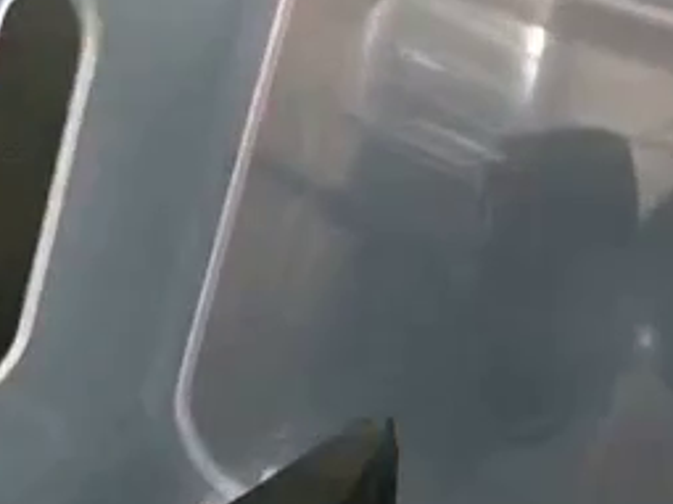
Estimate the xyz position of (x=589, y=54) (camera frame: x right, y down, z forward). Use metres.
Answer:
(0.052, -0.040, 0.172)

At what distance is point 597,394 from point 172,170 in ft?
0.339

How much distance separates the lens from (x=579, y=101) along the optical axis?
174mm

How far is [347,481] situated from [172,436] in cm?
12.3

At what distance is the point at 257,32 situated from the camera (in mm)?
187

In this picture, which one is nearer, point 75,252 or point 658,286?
point 658,286

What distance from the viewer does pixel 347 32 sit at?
0.183 metres

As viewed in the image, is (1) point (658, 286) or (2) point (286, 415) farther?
(2) point (286, 415)

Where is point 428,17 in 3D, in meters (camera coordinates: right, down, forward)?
(0.019, -0.048, 0.179)

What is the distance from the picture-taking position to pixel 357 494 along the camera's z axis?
0.287ft

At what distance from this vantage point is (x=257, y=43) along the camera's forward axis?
0.616 ft

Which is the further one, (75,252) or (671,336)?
(75,252)

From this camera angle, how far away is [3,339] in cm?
20.9

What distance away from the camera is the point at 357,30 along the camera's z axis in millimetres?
183

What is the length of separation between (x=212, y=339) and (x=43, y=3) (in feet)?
0.257

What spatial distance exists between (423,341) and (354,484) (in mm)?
101

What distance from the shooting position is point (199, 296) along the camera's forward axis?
197mm

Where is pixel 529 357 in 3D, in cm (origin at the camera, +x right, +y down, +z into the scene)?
(4.2, 2.3, 18.2)

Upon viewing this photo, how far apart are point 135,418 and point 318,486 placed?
127mm

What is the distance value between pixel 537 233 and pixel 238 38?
0.074 meters

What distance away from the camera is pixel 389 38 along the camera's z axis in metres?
0.181
